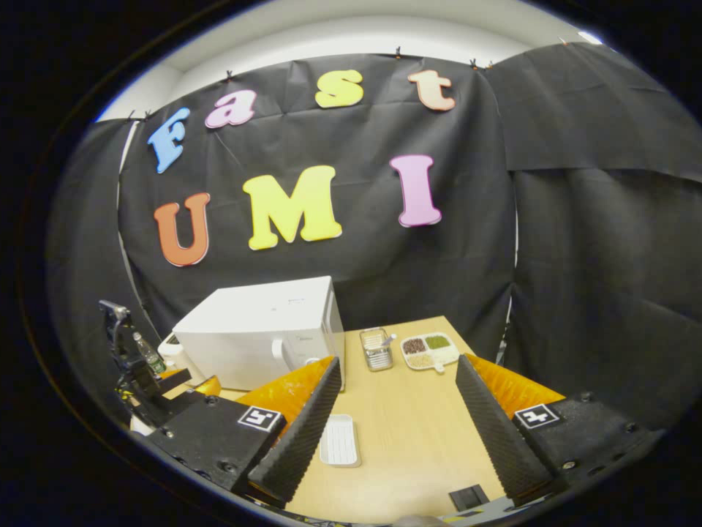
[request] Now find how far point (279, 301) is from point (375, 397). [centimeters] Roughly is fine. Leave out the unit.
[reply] 37
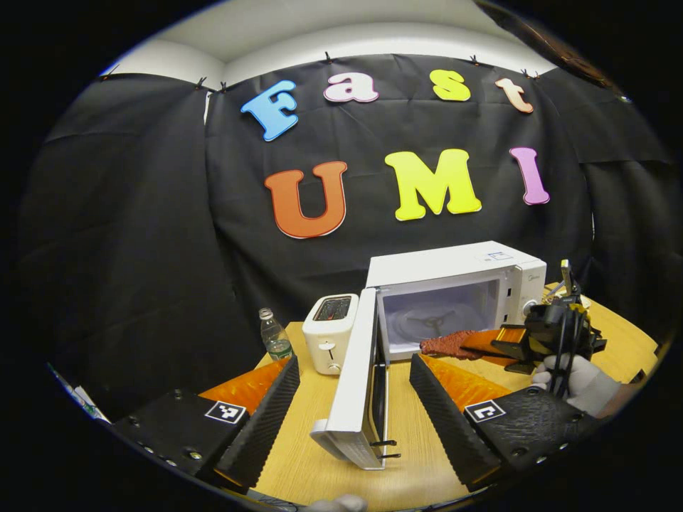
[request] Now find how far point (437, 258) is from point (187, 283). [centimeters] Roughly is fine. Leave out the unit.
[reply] 79
